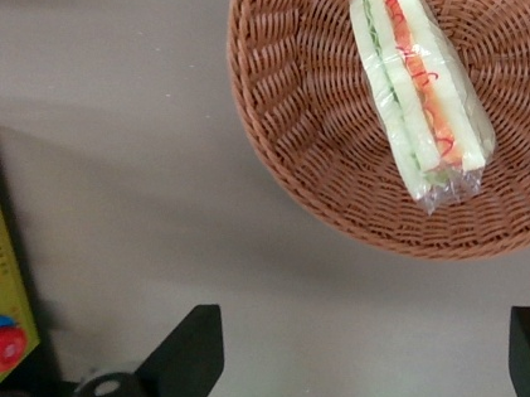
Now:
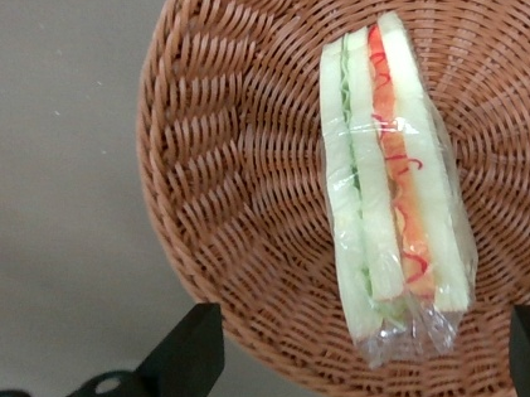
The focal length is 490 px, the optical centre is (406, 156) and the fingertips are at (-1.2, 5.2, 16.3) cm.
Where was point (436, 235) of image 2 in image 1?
[455, 121]
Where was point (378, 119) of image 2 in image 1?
[401, 49]
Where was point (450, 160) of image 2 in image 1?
[459, 67]
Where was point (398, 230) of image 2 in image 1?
[430, 124]
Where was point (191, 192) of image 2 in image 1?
[281, 131]
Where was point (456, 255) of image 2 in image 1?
[471, 131]
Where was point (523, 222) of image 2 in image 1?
out of view
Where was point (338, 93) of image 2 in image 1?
[368, 36]
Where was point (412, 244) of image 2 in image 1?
[440, 131]
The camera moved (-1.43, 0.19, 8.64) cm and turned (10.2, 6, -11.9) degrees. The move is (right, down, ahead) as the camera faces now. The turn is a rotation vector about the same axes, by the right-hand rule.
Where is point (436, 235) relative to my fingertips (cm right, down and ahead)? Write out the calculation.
Match in image 1: (455, 121)
Lens distortion: small
With the camera's turn undone = (455, 121) rotated by (-10.2, -6, 11.9) degrees = (401, 213)
Shift in x = 401 − 436 = -35 px
Pixels from centre = 401 − 406 = -5 px
Depth = (focal length × move right − pixels from centre × move ahead) ÷ shift = (490 × (-1.43) − (-5) × 8.64) ÷ (-35) = (-700.7 − (-43.2)) ÷ (-35) = -657.5 ÷ (-35) = 18.8 cm
Right of the camera = (x − centre x) × depth ÷ focal length = (436 − 406) × 18.8 ÷ 490 = 1.2 cm
Down from the camera = (y − centre y) × depth ÷ focal length = (235 − 156) × 18.8 ÷ 490 = 3.0 cm
Offset = (right, down, depth) − fingertips = (1.2, 3.0, 18.8) − (-1.2, 5.2, 16.3) = (2.4, -2.2, 2.5) cm
Between the fingers? no
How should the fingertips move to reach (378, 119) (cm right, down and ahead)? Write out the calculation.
Match in image 1: (401, 49)
Lens distortion: small
With the camera's turn undone = (401, 49) rotated by (-10.2, -6, 11.9) degrees = (363, 133)
Shift in x = 363 − 378 = -15 px
Pixels from centre = 363 − 406 = -43 px
Depth = (focal length × move right − pixels from centre × move ahead) ÷ shift = (490 × (-1.43) − (-43) × 8.64) ÷ (-15) = (-700.7 − (-371.52)) ÷ (-15) = -329.18 ÷ (-15) = 21.9 cm
Right of the camera = (x − centre x) × depth ÷ focal length = (378 − 406) × 21.9 ÷ 490 = -1.3 cm
Down from the camera = (y − centre y) × depth ÷ focal length = (119 − 156) × 21.9 ÷ 490 = -1.7 cm
Offset = (right, down, depth) − fingertips = (-1.3, -1.7, 21.9) − (-1.2, 5.2, 16.3) = (-0.1, -6.9, 5.6) cm
Between the fingers? no
